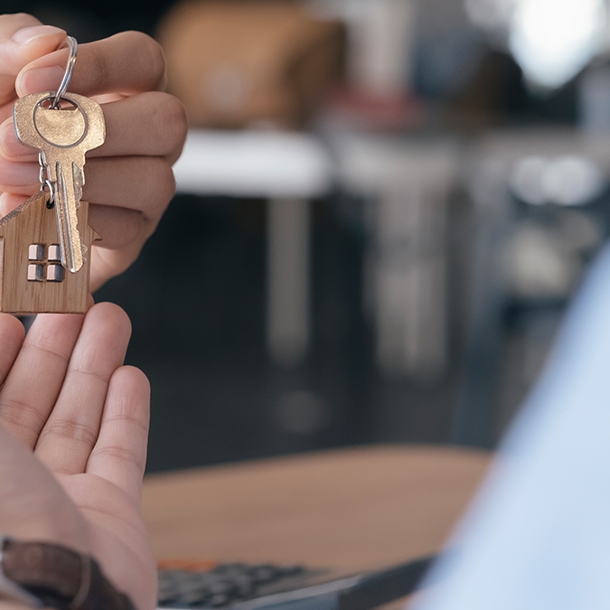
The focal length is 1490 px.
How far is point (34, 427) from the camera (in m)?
0.47
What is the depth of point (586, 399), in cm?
38.7
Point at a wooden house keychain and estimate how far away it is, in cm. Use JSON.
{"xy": [51, 211], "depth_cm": 46.7}
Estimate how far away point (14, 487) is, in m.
0.42
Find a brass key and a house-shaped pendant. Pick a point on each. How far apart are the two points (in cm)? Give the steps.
Brass key: pixel (61, 158), depth ≈ 46.4 cm
House-shaped pendant: pixel (37, 262), depth ≈ 46.5 cm
Offset in the image plane ≈ 3.3 cm
Depth offset = 46.5 − 46.4 = 0.1 cm
Total distance = √(offset in the image plane² + depth offset²) = √(3.3² + 0.1²) = 3.3 cm
